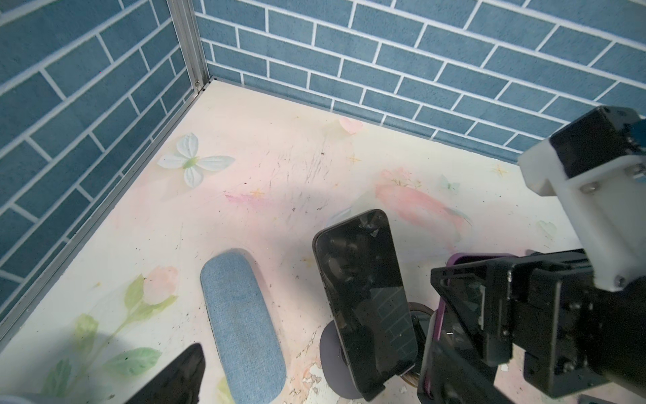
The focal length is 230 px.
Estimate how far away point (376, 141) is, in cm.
48.1
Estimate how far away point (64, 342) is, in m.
0.245
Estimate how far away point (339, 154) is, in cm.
44.7
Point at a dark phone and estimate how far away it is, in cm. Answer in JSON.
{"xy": [353, 247], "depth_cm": 18.8}
